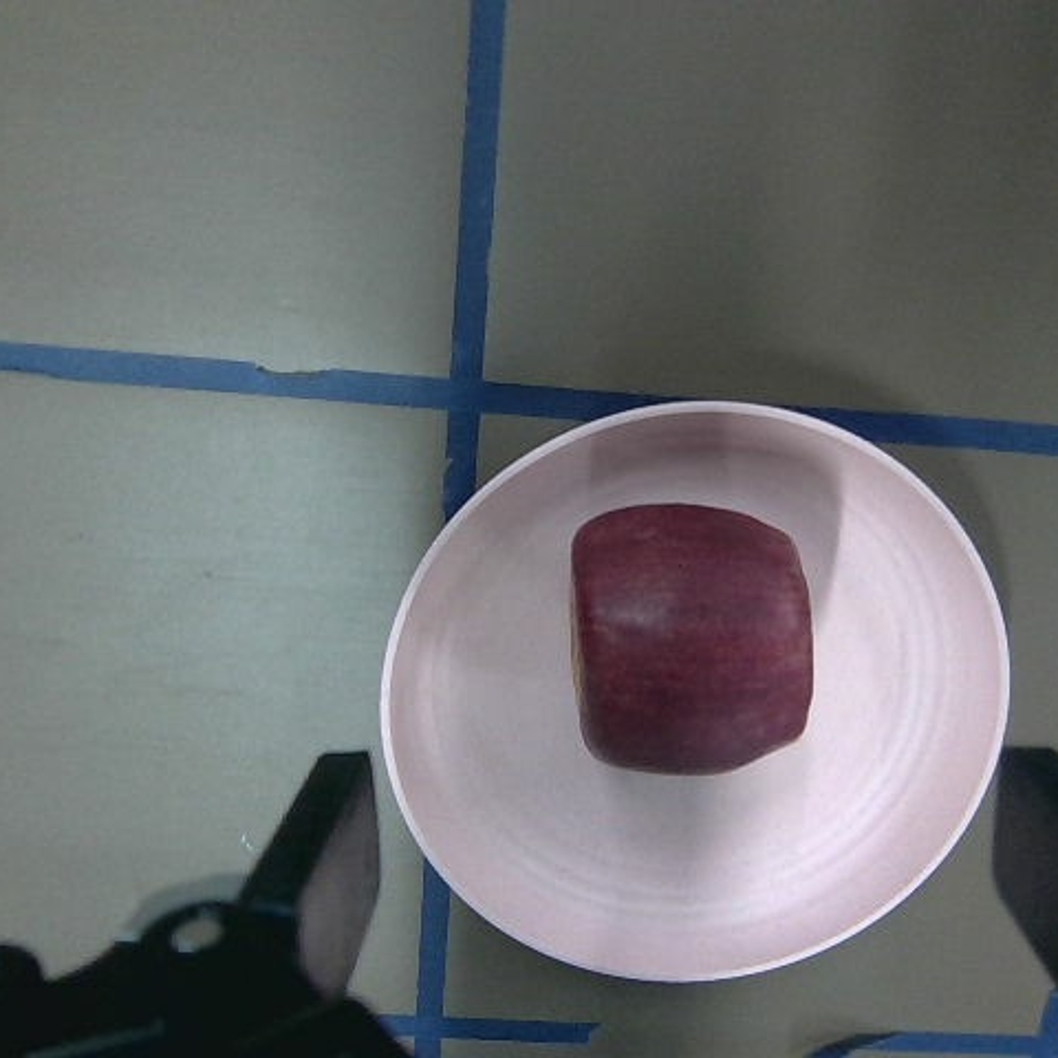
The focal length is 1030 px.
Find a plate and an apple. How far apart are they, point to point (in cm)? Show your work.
Plate: at (638, 876), depth ≈ 36.3 cm
Apple: at (691, 600), depth ≈ 26.2 cm
Offset in the image plane ≈ 10.5 cm
Depth offset = 36.3 − 26.2 = 10.1 cm
Total distance = √(offset in the image plane² + depth offset²) = √(10.5² + 10.1²) = 14.6 cm
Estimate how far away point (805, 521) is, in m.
0.329
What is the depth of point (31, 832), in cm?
35.4
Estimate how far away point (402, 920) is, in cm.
37.2
